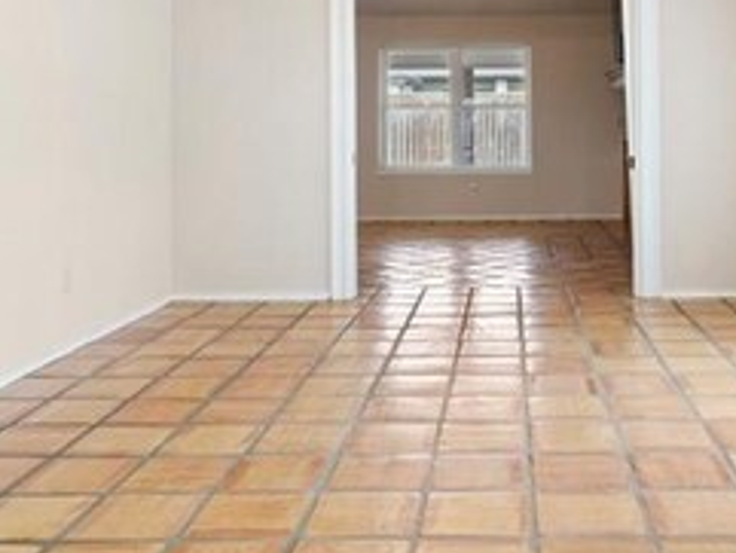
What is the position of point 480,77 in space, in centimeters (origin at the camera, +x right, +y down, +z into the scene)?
(140, -245, 1157)

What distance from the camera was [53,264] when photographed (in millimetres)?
4757

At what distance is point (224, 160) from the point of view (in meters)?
6.30

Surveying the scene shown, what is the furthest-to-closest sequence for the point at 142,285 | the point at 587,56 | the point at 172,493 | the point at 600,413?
the point at 587,56 > the point at 142,285 > the point at 600,413 > the point at 172,493

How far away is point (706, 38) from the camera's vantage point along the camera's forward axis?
5730 millimetres

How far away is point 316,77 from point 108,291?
6.04ft

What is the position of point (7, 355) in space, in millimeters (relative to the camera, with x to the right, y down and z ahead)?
(-1499, 312, 4371)

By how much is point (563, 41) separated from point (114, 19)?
716 centimetres

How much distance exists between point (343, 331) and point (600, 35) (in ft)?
23.9

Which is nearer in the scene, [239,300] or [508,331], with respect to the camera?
[508,331]

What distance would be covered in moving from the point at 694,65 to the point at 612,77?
531 centimetres

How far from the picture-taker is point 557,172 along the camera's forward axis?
11516mm

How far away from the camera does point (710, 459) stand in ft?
10.1

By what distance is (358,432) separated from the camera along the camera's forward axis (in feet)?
11.5

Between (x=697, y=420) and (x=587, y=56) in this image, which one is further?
(x=587, y=56)

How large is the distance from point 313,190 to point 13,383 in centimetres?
239

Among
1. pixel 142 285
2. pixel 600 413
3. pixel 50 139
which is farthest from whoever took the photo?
pixel 142 285

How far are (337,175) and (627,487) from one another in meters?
3.67

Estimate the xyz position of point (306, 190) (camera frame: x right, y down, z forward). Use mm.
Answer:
(-370, -563, 6240)

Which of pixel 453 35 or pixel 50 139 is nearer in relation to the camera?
pixel 50 139

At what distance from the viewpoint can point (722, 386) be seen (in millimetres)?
3911

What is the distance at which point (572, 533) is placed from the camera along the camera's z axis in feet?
8.46

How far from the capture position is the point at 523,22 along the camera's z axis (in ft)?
37.0
